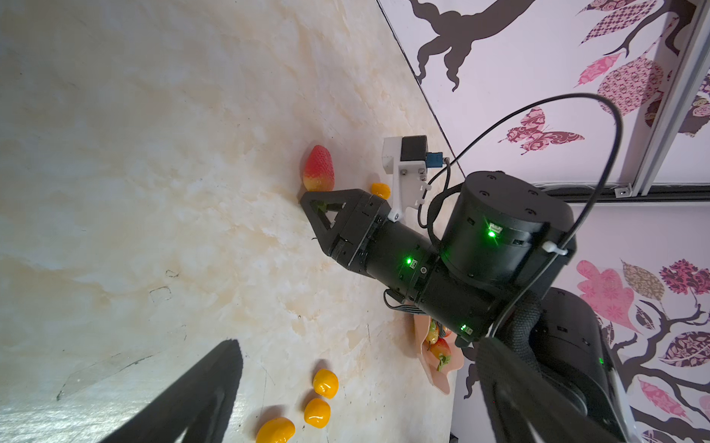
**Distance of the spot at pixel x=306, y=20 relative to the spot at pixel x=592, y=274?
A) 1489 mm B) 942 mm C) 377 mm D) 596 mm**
B

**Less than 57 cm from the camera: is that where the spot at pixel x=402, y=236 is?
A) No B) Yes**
B

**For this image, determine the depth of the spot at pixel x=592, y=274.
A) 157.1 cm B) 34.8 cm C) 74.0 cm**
C

